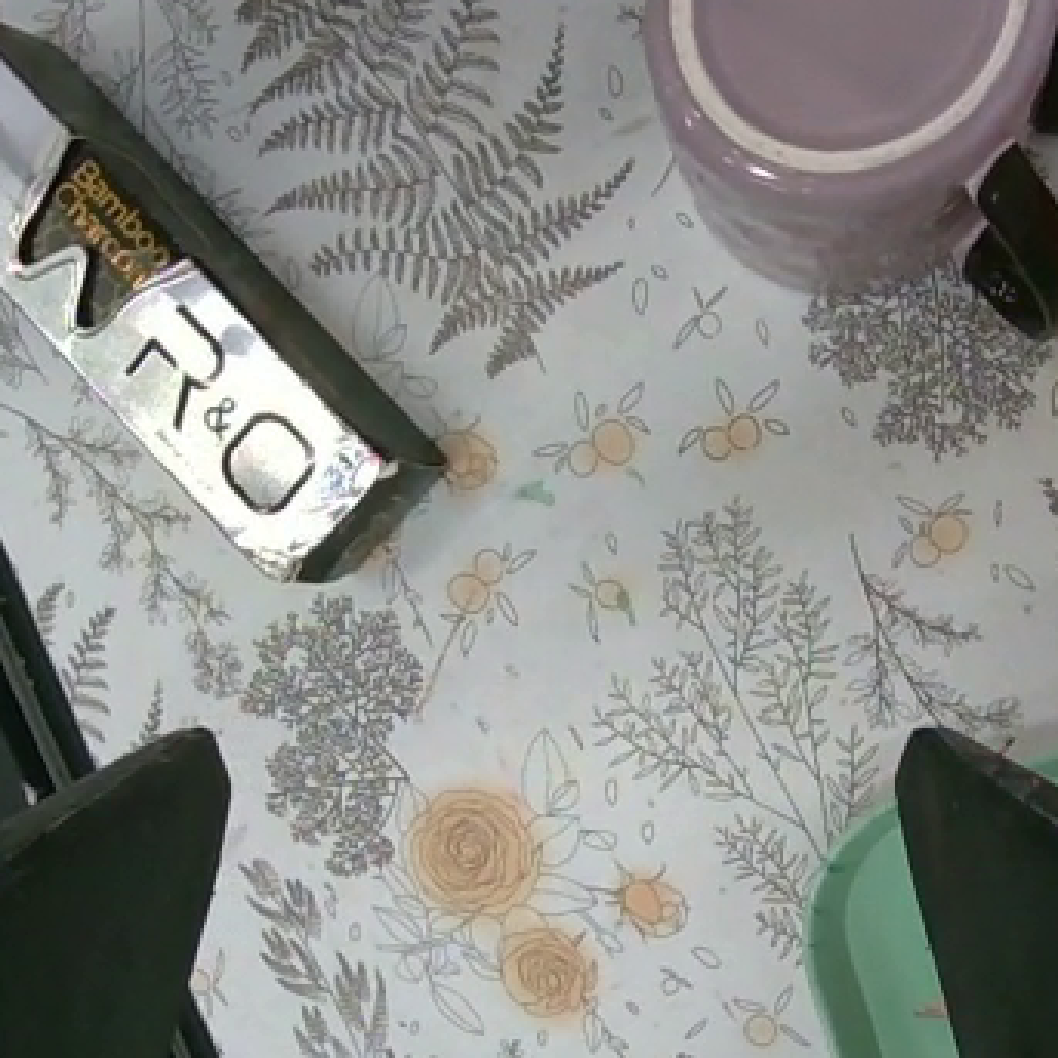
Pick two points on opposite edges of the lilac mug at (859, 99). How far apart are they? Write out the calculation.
Actual size ~ 7.4 cm
Edges: (663, 122), (1040, 79)
Size in the image = sqrt((1040 - 663)**2 + (122 - 79)**2) = 379 px
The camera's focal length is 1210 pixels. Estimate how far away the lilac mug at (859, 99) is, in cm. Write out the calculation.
Depth = focal length * actual size / size in the image = 1210 * 7.4 / 379 = 23.6 cm
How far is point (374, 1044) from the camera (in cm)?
37.4
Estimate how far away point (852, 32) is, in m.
0.24
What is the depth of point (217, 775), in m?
0.15
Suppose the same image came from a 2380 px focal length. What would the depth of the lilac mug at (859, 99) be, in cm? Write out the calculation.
Depth = focal length * actual size / size in the image = 2380 * 7.4 / 379 = 46.5 cm
